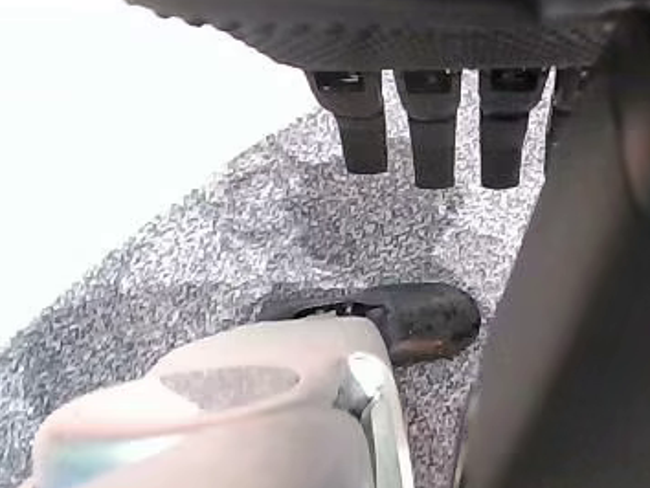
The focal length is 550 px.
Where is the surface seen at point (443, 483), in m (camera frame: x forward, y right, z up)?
(0.463, 0.099, -0.198)

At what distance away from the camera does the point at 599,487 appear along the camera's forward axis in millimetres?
66

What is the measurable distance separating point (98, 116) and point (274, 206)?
15.9 centimetres

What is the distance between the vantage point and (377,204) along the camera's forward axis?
1.586 feet

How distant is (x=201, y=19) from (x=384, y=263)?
41.5 cm

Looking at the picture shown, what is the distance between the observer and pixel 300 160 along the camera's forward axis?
19.28 inches

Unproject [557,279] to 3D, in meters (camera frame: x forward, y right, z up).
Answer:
(0.057, 0.025, -0.004)

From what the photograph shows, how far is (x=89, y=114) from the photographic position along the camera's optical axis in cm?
50.6

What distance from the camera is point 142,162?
0.500 m

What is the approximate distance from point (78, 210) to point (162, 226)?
0.214 ft

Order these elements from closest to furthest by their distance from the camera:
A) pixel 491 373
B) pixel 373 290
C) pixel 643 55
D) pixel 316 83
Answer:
pixel 643 55 < pixel 491 373 < pixel 316 83 < pixel 373 290

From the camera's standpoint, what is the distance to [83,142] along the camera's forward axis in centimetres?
50.5

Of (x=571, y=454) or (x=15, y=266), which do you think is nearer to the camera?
(x=571, y=454)

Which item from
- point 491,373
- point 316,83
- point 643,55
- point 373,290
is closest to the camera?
point 643,55

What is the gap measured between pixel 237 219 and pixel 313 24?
0.420 metres

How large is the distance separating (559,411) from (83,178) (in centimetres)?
49.5

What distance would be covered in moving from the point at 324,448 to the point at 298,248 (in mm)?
315

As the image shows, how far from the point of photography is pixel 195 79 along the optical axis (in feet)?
1.653

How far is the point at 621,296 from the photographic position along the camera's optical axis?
0.166ft

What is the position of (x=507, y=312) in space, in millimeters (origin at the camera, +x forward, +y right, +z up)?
(69, 23, -9)

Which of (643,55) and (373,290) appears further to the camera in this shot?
(373,290)

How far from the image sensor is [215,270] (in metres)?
0.486

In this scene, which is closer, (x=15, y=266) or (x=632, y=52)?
(x=632, y=52)
